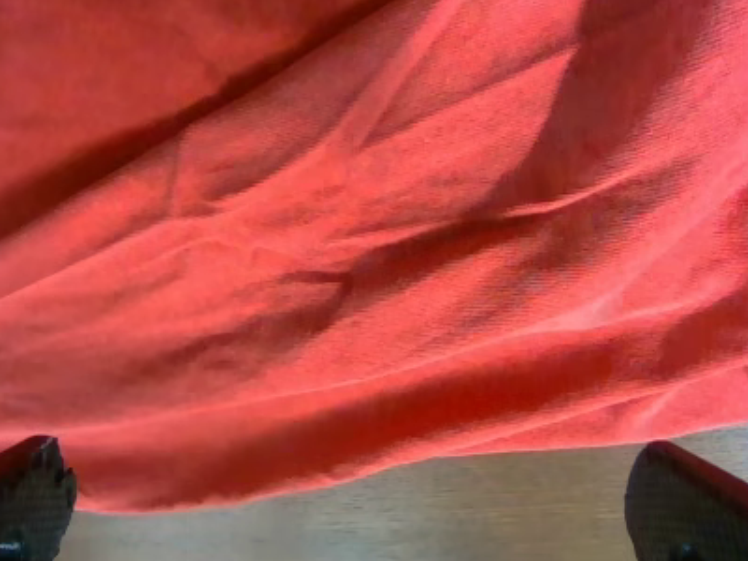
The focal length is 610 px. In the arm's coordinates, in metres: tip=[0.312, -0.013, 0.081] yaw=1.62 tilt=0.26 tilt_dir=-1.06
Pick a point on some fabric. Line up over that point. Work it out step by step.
Fabric: pixel (288, 202)
Where the gripper would land: (424, 216)
Gap right in the image ~ -0.039 m
Gap up in the image ~ 0.000 m
Image right, in the arm's axes = (cos(yaw), sin(yaw)) = (cos(1.62), sin(1.62)) = (-0.049, 0.999)
Image up, in the arm's axes = (-sin(yaw), cos(yaw)) = (-0.999, -0.049)
Move = gap right * image right + gap up * image up = -0.039 * (-0.049, 0.999) + 0.000 * (-0.999, -0.049) = (0.002, -0.039) m
Target = tip + move = (0.312, -0.013) + (0.002, -0.039) = (0.314, -0.052) m
Distance to move = sqrt(0.002**2 + (-0.039)**2) = 0.039 m
Lined up to begin with (within 0.02 m)? 0.039 >= 0.02, so no
